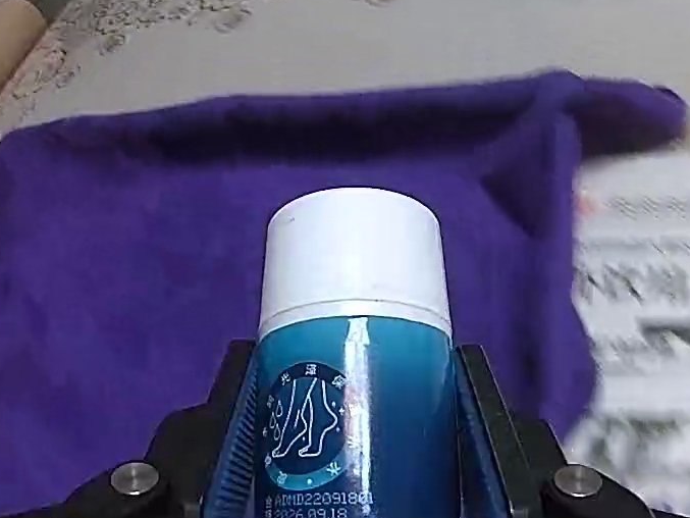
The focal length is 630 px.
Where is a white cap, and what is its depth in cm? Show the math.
Position in the image: (346, 248)
Edges: (265, 263), (442, 262)
Span in pixels = √((442 - 265)² + (263 - 262)²) = 177 px
Actual span ≈ 3.1 cm
Distance from the camera = focal length × actual span / span in pixels = 630 × 3.1 / 177 = 11.0 cm
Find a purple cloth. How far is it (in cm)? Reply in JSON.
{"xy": [80, 304], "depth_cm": 28.7}
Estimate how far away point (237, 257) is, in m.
0.276
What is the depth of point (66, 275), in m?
0.302
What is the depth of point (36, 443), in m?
0.242
